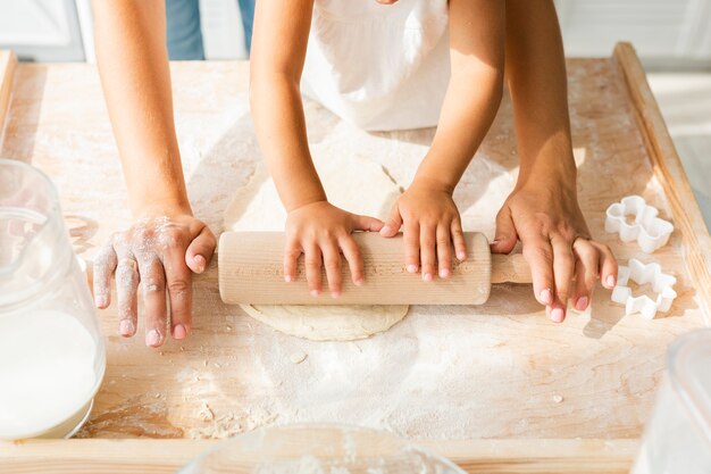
- Any idea how far the wooden rolling pin @ (379, 268) is from the plastic cookie cutter @ (641, 279)?
- 25.1 cm
- Any idea how far the spot at (72, 317) is from the rolled dough @ (346, 196)?
- 34.6 cm
- Any idea how far the spot at (183, 116) is from the spot at (424, 318)?
- 38.2 cm
- depth from camera for the rolled dough
- 124.7 cm
